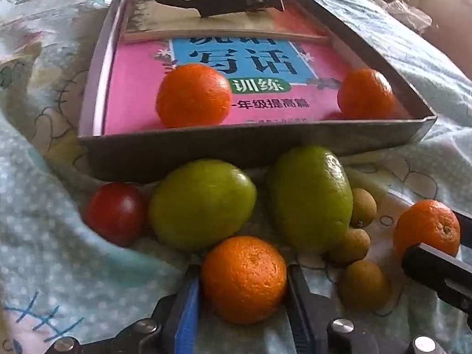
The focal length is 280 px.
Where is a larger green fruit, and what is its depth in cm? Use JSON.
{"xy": [310, 197], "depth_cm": 12.6}
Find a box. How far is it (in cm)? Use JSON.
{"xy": [249, 151], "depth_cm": 13.7}
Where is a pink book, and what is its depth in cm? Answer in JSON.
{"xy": [140, 96], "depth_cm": 16.7}
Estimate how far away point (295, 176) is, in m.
0.13
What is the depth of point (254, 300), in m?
0.10
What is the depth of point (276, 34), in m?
0.24
